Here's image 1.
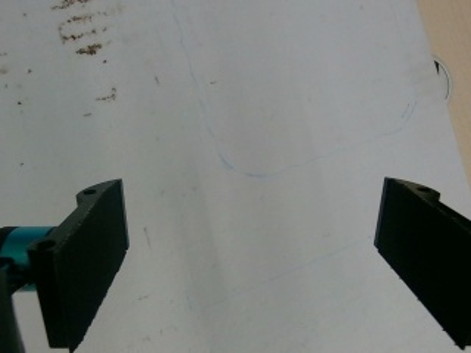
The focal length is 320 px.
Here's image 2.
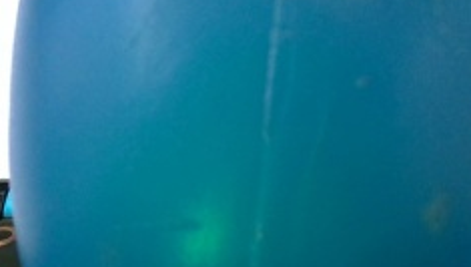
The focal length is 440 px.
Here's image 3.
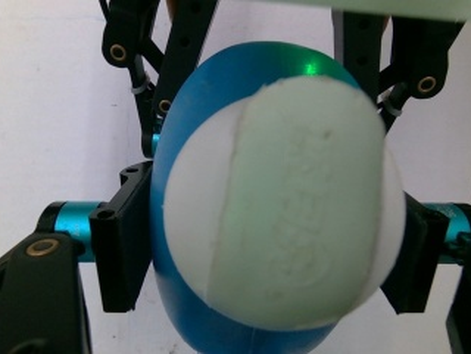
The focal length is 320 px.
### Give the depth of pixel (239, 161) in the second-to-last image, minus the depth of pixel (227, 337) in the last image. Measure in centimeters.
-2.9cm

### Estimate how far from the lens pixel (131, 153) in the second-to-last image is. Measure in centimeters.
Approx. 5.2cm

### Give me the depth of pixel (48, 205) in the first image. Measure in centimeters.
Approx. 19.6cm

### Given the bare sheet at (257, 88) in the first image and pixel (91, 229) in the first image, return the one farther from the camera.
The bare sheet at (257, 88) in the first image

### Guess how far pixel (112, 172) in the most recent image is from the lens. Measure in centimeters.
Approx. 27.8cm

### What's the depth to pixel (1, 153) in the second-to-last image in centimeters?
Approx. 20.7cm

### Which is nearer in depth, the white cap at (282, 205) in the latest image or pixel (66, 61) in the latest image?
The white cap at (282, 205) in the latest image

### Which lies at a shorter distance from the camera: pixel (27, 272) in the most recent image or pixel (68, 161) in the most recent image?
Pixel (27, 272) in the most recent image

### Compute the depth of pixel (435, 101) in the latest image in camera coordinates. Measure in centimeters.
Approx. 27.5cm

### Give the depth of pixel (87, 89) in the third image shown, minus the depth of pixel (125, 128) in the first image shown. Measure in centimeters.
6.4cm

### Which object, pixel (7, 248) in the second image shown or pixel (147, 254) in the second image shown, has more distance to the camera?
Pixel (7, 248) in the second image shown

